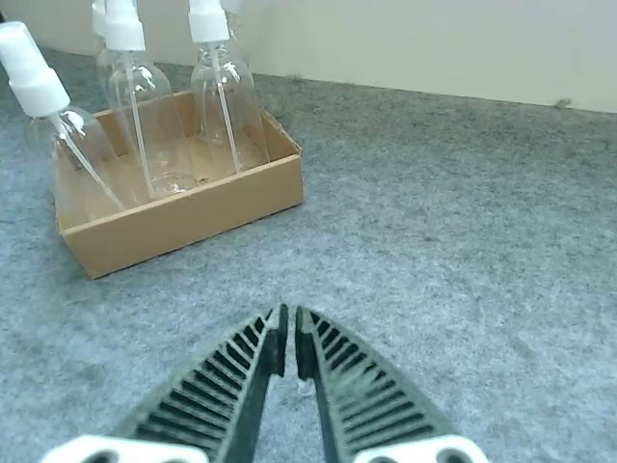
- As seen in the photo, which lies farther from the camera: pixel (x=240, y=389) or pixel (x=65, y=422)? Tell me briefly.
- Farther: pixel (x=65, y=422)
- What's the depth to pixel (x=191, y=198)? Tell me briefly.
- That's 0.269 m.
- Estimate depth: pixel (x=34, y=26). Tell me briefly.
- Roughly 0.589 m from the viewpoint.
- Tell me the distance from the camera to pixel (x=494, y=403). Tell me briefly.
- Pixel (x=494, y=403) sits about 0.200 m away.
- Is pixel (x=391, y=106) at less than 0.9 m from the camera?
- yep
- If I'm looking through this camera, how far away is pixel (x=323, y=138)? Tell me briefly.
- 0.384 m or so.
- Roughly how far is pixel (x=34, y=26) from pixel (x=191, y=198) in the actual scene? Tell me briefly.
- Around 0.515 m.
